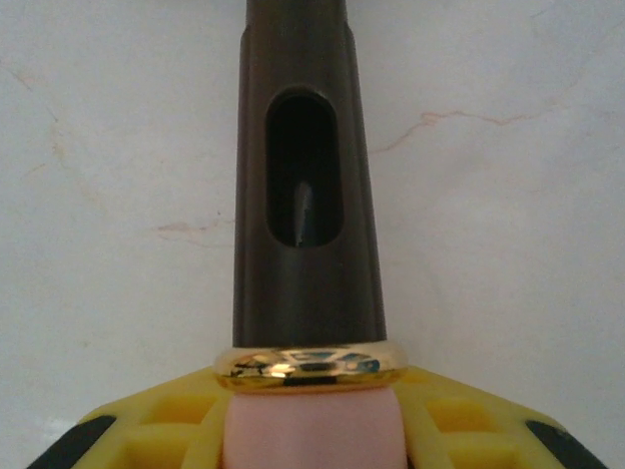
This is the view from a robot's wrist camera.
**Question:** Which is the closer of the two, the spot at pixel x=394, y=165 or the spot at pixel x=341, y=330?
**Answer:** The spot at pixel x=341, y=330.

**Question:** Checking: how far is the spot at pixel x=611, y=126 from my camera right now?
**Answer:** Roughly 11.0 cm.

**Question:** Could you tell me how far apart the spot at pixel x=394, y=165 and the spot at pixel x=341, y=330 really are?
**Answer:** Roughly 5.8 cm.

